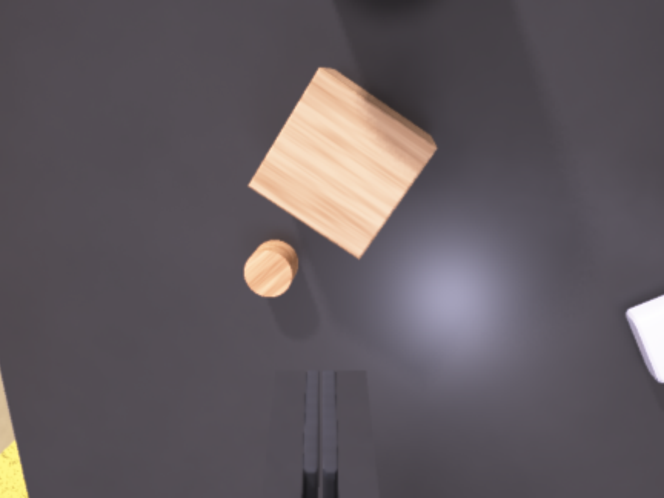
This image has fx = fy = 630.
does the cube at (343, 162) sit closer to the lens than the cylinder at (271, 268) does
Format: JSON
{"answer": true}
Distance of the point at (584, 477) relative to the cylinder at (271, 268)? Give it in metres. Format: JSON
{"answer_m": 0.215}
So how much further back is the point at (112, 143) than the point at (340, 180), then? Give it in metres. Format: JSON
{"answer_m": 0.065}
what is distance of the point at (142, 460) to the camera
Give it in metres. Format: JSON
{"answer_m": 0.379}
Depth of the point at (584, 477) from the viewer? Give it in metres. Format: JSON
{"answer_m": 0.350}
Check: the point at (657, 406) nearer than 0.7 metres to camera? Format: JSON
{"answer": true}
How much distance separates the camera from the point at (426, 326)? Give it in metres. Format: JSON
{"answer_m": 0.337}
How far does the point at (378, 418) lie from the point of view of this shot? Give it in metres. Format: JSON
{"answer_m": 0.355}
